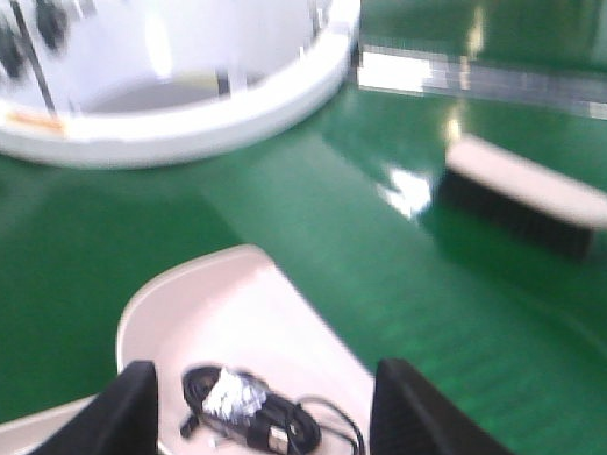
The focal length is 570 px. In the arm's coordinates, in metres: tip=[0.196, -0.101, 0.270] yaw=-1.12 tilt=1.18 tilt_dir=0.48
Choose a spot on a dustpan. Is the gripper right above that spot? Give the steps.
Dustpan: at (228, 315)
Where the gripper would land: below the image
Offset right in the image ~ -0.045 m
Offset up in the image ~ 0.232 m
Image right, in the arm's axes = (cos(yaw), sin(yaw)) = (cos(-1.12), sin(-1.12)) = (0.436, -0.900)
Image up, in the arm's axes = (-sin(yaw), cos(yaw)) = (0.900, 0.436)
Move = offset right * image right + offset up * image up = -0.045 * (0.436, -0.900) + 0.232 * (0.900, 0.436) = (0.189, 0.142) m
New position = tip + move = (0.196, -0.101) + (0.189, 0.142) = (0.385, 0.041) m
Distance to move = sqrt(0.189**2 + 0.142**2) = 0.236 m
Lined up (within 0.02 m)? 0.236 >= 0.02, so no
